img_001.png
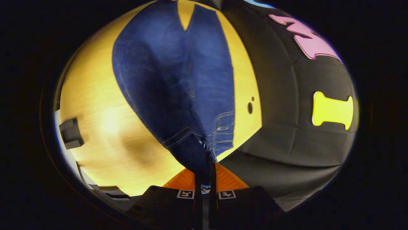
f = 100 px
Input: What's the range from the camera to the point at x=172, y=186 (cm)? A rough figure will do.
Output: approximately 6 cm
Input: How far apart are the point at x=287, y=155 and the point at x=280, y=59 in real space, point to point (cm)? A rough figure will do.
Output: approximately 57 cm
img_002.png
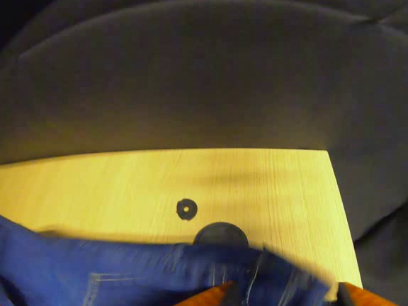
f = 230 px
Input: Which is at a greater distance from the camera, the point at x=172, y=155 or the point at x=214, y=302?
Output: the point at x=172, y=155
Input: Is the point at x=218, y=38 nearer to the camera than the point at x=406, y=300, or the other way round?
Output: the point at x=218, y=38
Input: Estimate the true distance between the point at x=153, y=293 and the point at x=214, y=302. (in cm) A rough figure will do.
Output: approximately 10 cm
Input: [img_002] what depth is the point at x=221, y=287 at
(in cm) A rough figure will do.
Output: approximately 12 cm
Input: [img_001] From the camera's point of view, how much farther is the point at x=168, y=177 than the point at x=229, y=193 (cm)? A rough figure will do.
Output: approximately 12 cm
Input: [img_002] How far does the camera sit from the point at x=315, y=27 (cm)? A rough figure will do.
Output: approximately 14 cm
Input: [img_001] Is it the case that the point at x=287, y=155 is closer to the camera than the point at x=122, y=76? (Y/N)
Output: N
